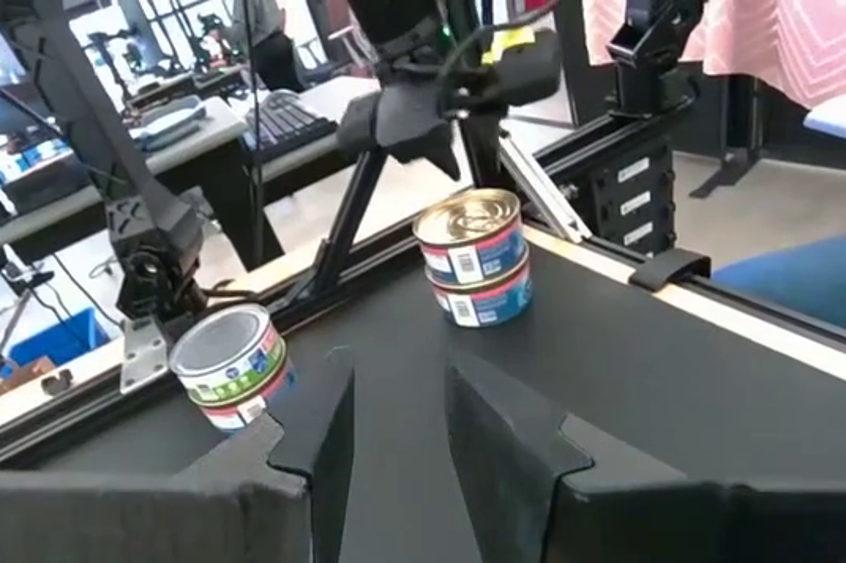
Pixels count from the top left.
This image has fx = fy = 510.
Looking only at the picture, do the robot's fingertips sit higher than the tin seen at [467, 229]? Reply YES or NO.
NO.

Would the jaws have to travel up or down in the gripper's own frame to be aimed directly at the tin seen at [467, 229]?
Down.

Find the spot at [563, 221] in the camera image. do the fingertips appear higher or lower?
Lower.

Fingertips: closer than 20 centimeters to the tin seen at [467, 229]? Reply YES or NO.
NO.

